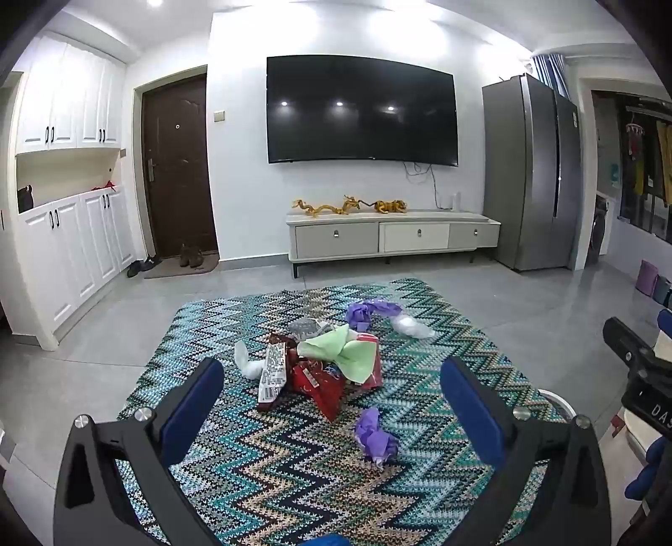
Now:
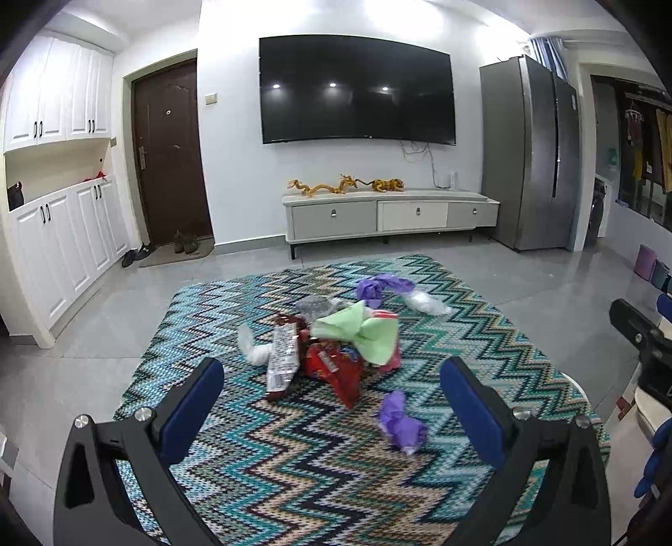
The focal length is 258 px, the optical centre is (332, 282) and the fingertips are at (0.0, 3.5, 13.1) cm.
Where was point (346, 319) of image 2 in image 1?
[330, 341]
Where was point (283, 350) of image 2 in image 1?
[274, 366]
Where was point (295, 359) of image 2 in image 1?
[283, 375]
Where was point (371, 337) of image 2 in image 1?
[351, 358]
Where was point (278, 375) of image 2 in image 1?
[268, 388]
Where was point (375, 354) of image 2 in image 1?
[354, 374]
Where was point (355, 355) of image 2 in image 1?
[337, 373]
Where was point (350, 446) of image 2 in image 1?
[328, 454]
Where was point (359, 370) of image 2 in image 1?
[340, 387]
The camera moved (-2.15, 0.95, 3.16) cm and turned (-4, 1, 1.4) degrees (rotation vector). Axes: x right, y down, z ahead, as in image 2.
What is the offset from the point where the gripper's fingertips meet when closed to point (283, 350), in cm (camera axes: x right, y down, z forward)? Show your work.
In image 1: (274, 366)
Lens distortion: too large to triangulate
Depth ≈ 28.4 cm
Right of the camera ≈ -5.6 cm
Down from the camera ≈ 7.7 cm
From the fingertips = (right, down, depth) - fingertips = (-5.6, 7.7, 28.4) - (0.0, 3.5, 13.1) = (-5.6, 4.2, 15.3) cm
Is that point where the fingertips would close? no
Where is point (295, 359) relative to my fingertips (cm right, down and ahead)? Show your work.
In image 1: (283, 375)
Lens distortion: too large to triangulate
Depth ≈ 27.9 cm
Right of the camera ≈ -4.2 cm
Down from the camera ≈ 8.6 cm
From the fingertips = (right, down, depth) - fingertips = (-4.2, 8.6, 27.9) - (0.0, 3.5, 13.1) = (-4.2, 5.1, 14.8) cm
Is that point where the fingertips would close? no
